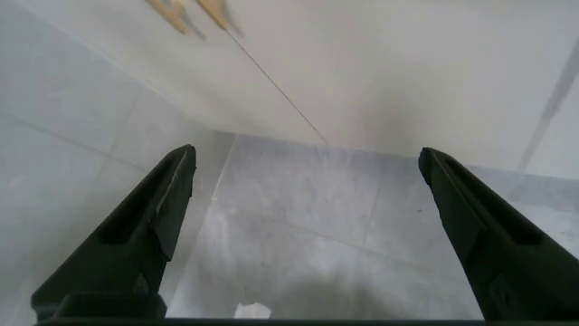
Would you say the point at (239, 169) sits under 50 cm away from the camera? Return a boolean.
false

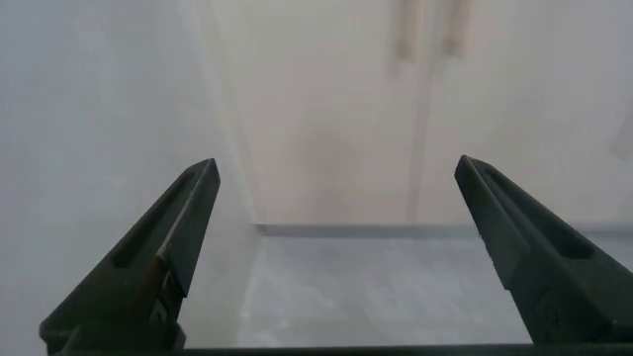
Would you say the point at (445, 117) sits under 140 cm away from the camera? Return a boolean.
true

